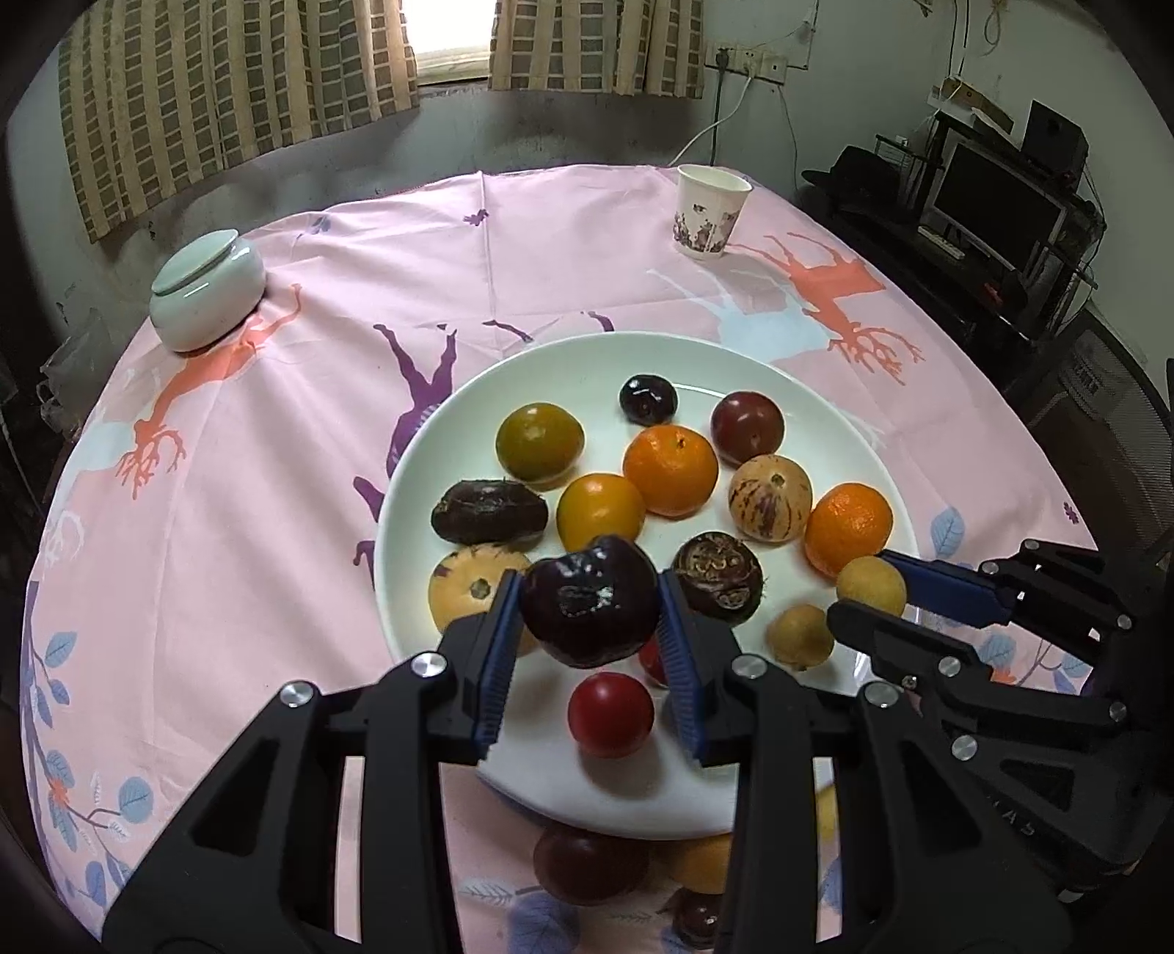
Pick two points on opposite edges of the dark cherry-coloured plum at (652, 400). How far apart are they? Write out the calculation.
Actual size ≈ 3.2 cm
Endpoints: (619, 400), (677, 400)
Size in the image = 677 − 619 = 58 px
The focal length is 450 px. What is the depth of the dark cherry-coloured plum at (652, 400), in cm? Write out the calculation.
Distance = focal length × actual size ÷ size in the image = 450 × 3.2 ÷ 58 = 24.8 cm
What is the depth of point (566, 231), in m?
0.417
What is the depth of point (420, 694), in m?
0.068
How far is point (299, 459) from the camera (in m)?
0.234
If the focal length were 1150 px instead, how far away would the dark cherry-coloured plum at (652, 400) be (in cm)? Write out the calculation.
Distance = focal length × actual size ÷ size in the image = 1150 × 3.2 ÷ 58 = 63.4 cm
